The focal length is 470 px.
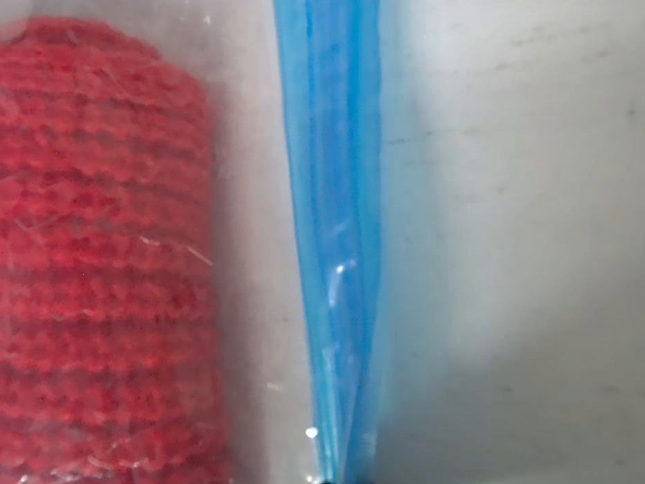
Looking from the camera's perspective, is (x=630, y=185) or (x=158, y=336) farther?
(x=158, y=336)

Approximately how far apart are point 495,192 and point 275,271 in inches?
1.82

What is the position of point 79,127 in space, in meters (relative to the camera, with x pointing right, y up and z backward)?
(-0.046, 0.020, -0.090)

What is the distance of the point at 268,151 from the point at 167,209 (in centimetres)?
2.4

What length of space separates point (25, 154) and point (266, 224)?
0.046 m

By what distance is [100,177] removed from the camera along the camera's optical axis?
3.55 inches

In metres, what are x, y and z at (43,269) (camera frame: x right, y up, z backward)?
(-0.051, -0.005, -0.087)

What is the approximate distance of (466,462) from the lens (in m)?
0.083

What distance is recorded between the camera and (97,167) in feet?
0.296

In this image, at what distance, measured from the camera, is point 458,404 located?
84mm

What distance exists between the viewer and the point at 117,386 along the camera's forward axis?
9.0 cm

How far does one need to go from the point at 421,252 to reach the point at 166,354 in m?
0.055

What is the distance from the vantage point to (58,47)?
9.4cm

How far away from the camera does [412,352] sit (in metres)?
0.088

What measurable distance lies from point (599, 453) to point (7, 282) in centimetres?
10.6

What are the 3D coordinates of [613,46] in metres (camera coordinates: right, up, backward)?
(0.045, 0.028, -0.070)

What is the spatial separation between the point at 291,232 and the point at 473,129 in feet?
0.131

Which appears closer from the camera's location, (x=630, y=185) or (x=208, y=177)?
(x=630, y=185)

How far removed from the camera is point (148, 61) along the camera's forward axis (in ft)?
0.324

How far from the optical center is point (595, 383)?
0.237 feet
